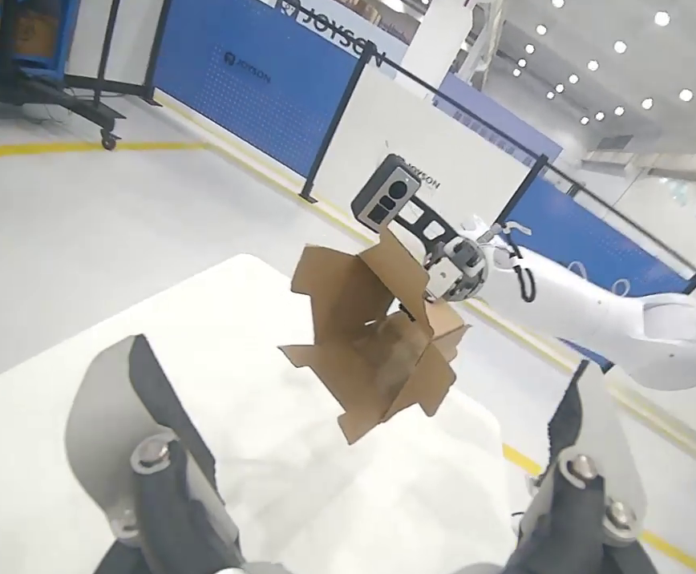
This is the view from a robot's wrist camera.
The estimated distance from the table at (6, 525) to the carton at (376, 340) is 30.8 centimetres.
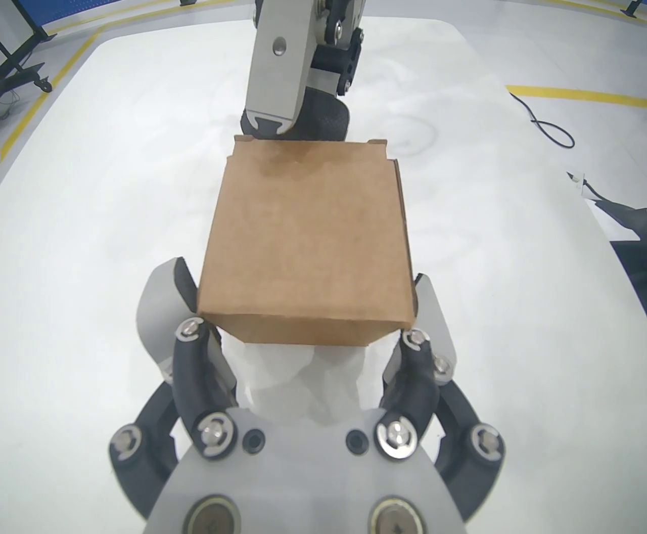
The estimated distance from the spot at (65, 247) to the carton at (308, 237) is 23.0 centimetres.
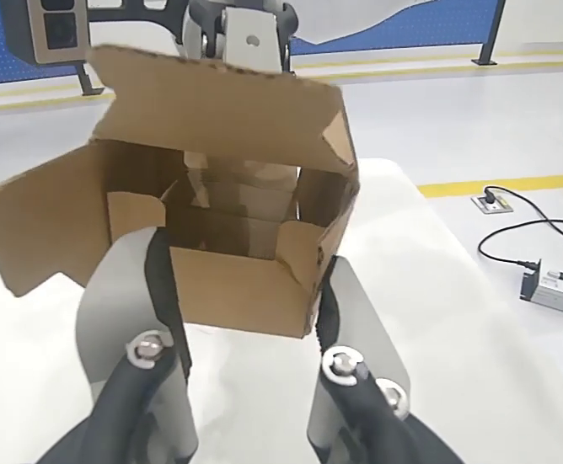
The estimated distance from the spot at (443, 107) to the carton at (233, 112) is 263.8 centimetres.
